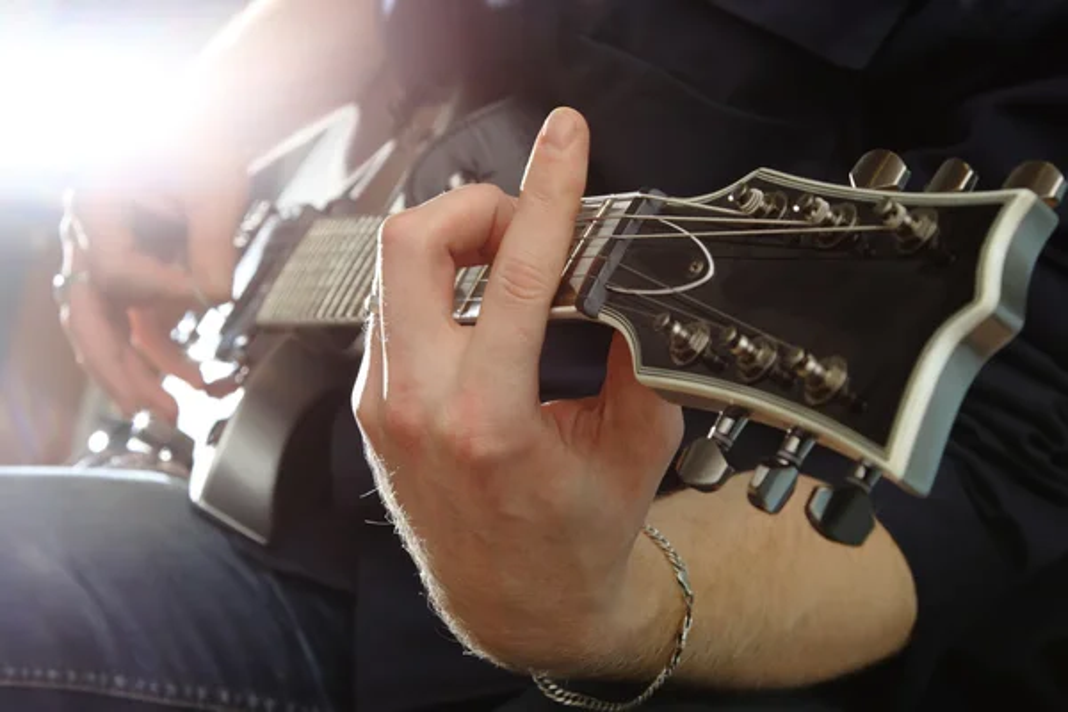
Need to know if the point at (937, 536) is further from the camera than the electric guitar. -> yes
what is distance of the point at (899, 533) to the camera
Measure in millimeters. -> 1157 millimetres
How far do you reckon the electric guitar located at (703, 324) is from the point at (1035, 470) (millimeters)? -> 372 millimetres
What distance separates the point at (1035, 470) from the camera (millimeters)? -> 1143 millimetres
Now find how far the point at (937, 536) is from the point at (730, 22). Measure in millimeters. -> 466 millimetres
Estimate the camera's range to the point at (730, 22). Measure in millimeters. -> 1279 millimetres
